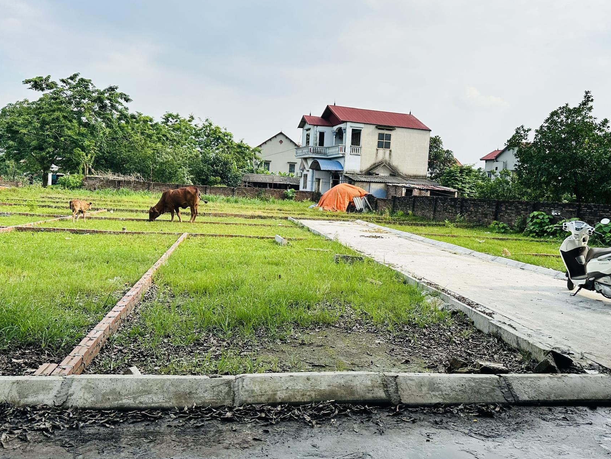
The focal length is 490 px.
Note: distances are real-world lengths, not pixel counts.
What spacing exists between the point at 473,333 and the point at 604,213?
1395 cm

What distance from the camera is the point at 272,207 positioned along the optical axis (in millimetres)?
30875

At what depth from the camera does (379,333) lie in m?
4.73

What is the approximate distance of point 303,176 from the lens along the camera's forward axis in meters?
47.0

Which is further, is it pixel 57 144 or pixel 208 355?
pixel 57 144

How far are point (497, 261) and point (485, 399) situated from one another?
7908mm

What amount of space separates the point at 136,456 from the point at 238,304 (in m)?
2.65

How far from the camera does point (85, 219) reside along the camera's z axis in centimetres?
1554

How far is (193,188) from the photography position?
17.6 m

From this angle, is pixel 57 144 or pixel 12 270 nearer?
pixel 12 270

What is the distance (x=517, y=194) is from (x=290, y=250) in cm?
1779

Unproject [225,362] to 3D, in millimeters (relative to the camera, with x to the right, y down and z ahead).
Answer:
(-581, 964, 3636)

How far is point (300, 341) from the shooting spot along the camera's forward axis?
436 centimetres

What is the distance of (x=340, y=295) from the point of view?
6.07 meters

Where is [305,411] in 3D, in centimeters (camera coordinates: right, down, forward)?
(0, 111, 305)

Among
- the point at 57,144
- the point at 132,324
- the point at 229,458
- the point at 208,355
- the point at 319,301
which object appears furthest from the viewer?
the point at 57,144

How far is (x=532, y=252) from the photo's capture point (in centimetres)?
1235

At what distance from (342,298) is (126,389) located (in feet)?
10.6

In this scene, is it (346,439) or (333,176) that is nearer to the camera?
(346,439)

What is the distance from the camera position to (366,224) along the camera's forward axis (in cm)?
2119

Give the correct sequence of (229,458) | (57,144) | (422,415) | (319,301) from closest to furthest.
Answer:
1. (229,458)
2. (422,415)
3. (319,301)
4. (57,144)

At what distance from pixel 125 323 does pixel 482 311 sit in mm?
3736

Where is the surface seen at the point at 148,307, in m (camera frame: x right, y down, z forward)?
(-1.61, 0.80, 5.17)
